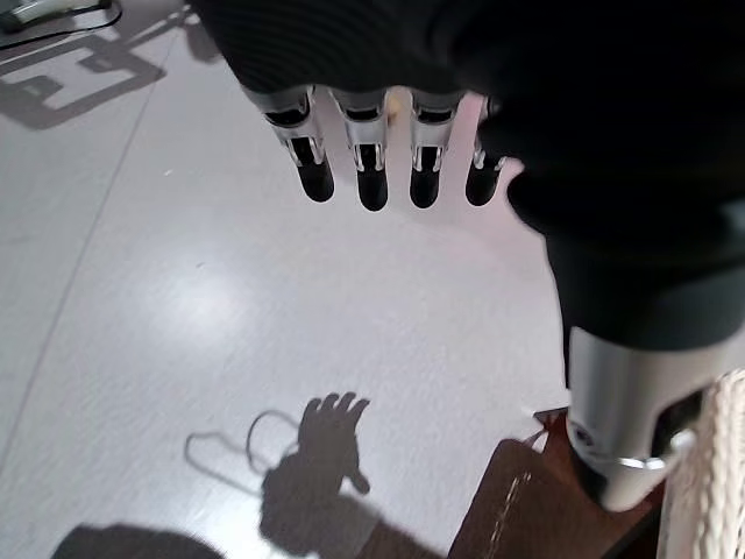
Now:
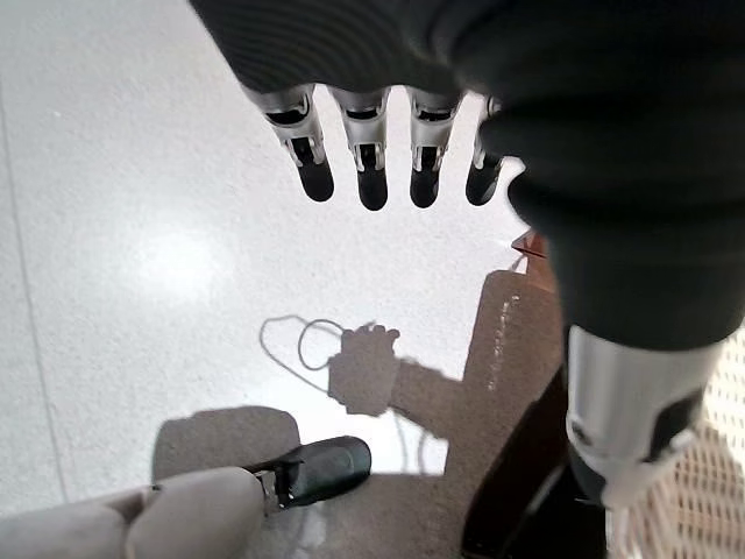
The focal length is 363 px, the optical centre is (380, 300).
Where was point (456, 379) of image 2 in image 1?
[440, 552]
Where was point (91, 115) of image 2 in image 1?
[190, 180]
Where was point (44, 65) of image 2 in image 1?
[171, 130]
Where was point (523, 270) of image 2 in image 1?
[540, 447]
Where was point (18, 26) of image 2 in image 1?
[164, 93]
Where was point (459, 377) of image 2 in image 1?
[443, 552]
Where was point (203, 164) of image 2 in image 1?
[266, 247]
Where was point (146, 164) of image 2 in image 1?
[217, 232]
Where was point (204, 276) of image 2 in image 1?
[221, 348]
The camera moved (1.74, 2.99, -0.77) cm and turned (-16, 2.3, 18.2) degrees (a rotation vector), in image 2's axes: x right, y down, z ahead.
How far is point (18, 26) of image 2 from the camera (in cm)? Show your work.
Match in image 1: (164, 93)
Lens distortion: too large to triangulate
Depth by eye ≈ 61.2 cm
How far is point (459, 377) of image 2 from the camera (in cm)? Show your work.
Match in image 1: (443, 552)
Lens distortion: small
With the camera's turn undone = (443, 552) rotated by (16, -2.3, -18.2) degrees = (472, 399)
Parallax in y = 399 - 377 = 22 px
Pixels from centre = 399 - 300 = 99 px
Depth = (focal length * move down - pixels from centre * move ahead) / parallax = (363 * 2.99 - 99 * (-0.77)) / 22 = (1085.37 - (-76.23)) / 22 = 1161.6 / 22 = 52.8 cm
